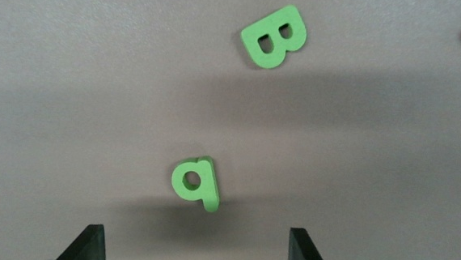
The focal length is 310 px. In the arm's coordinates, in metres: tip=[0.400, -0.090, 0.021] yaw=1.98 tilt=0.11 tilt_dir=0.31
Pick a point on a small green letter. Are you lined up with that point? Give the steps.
Small green letter: at (196, 183)
Where the gripper would land: (200, 216)
Offset right in the image ~ -0.002 m
Offset up in the image ~ 0.021 m
Image right, in the arm's axes = (cos(yaw), sin(yaw)) = (cos(1.98), sin(1.98)) = (-0.398, 0.917)
Image up, in the arm's axes = (-sin(yaw), cos(yaw)) = (-0.917, -0.398)
Move = offset right * image right + offset up * image up = -0.002 * (-0.398, 0.917) + 0.021 * (-0.917, -0.398) = (-0.018, -0.010) m
Goal = tip + move = (0.400, -0.090) + (-0.018, -0.010) = (0.382, -0.100) m
Length of the move = sqrt((-0.018)**2 + (-0.010)**2) = 0.021 m
Lined up (within 0.02 m)? 0.021 >= 0.02, so no
